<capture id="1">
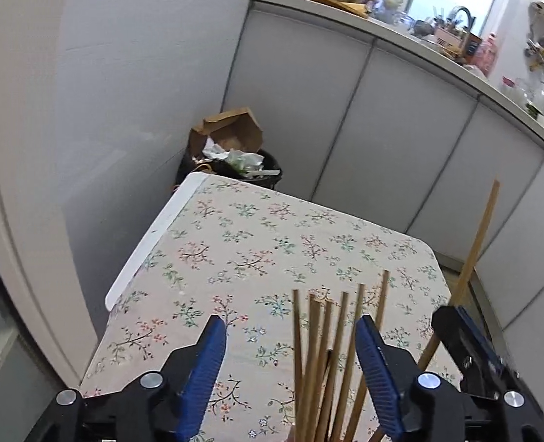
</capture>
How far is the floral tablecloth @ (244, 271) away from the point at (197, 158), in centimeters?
44.3
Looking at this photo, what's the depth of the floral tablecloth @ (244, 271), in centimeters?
45.6
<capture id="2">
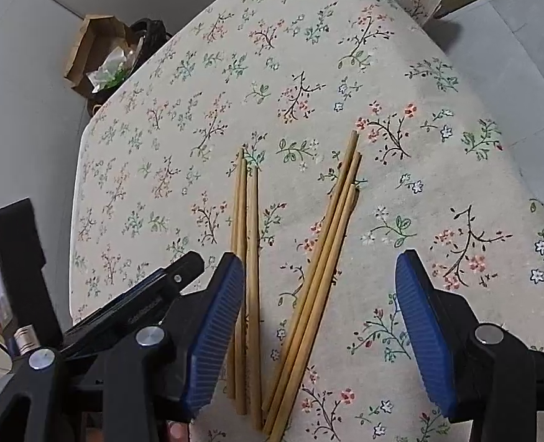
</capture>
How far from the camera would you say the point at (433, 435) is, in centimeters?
20.6
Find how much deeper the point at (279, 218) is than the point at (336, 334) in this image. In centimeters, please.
6.6
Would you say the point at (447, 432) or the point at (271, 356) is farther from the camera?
point at (271, 356)
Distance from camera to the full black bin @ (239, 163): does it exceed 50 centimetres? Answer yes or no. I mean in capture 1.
yes
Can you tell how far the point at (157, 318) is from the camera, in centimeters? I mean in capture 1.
34.1
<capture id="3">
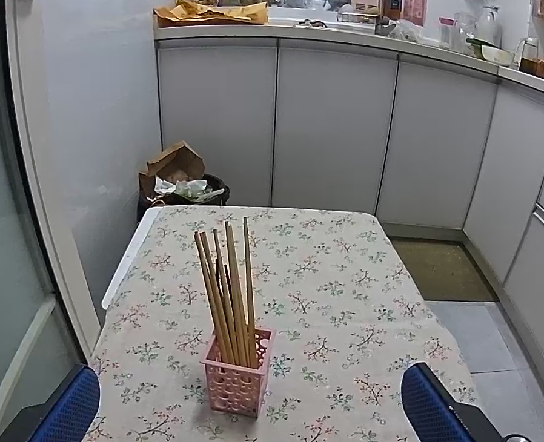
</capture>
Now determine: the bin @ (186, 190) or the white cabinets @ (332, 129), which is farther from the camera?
white cabinets
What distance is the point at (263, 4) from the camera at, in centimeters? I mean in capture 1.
77.7
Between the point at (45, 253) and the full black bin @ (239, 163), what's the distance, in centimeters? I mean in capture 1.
59.0
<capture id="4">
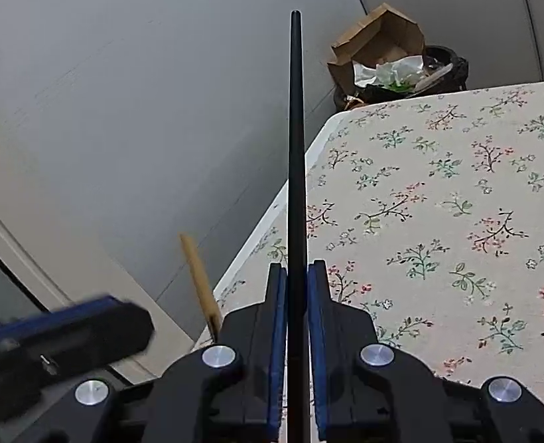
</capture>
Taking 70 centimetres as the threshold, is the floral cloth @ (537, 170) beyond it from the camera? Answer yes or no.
no
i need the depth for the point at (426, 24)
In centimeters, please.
84.7
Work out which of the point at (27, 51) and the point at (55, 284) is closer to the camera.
point at (55, 284)
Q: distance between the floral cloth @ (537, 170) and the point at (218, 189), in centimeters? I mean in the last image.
44.5
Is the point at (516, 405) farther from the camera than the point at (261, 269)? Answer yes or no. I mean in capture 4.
no
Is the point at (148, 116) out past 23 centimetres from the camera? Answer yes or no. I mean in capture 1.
yes
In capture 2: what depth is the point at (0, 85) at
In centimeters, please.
66.4
